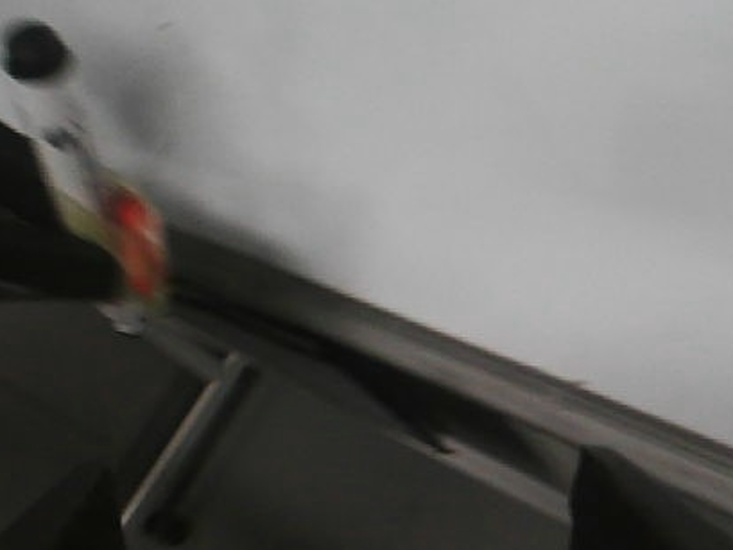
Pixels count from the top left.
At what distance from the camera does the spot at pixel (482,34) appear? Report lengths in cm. The depth is 24.7 cm.
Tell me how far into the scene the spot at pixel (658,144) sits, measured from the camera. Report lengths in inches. Maybe 8.7 in.
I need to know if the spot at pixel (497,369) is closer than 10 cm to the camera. No.
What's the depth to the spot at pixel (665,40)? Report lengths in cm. The spot at pixel (665,40) sits about 21.4 cm away.
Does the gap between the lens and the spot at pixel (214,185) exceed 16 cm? Yes.
